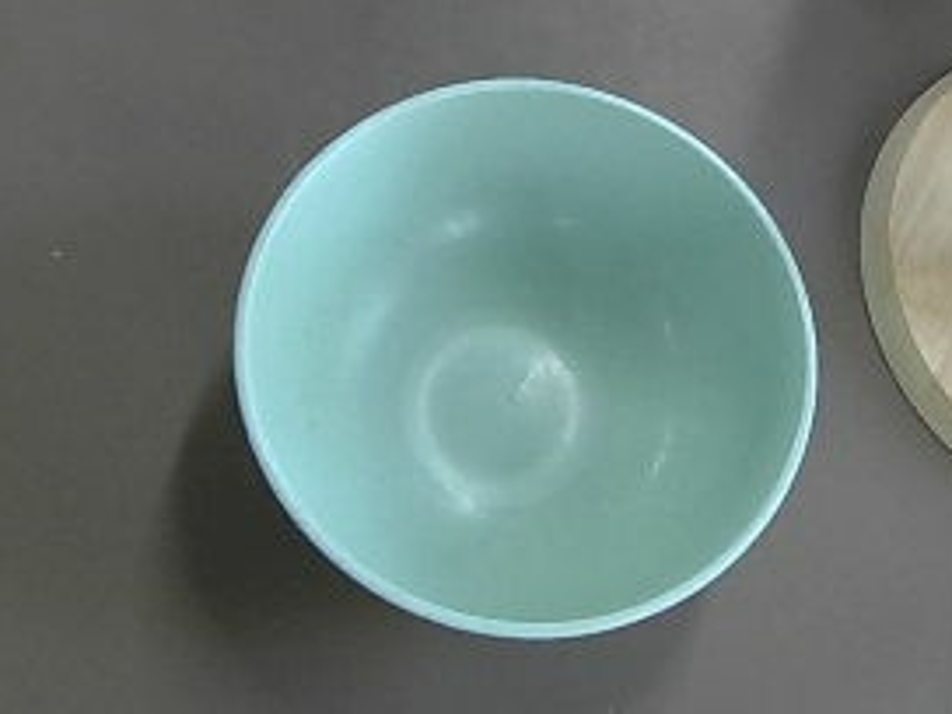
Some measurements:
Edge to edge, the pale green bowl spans 13.3 centimetres.
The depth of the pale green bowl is 41.7 centimetres.
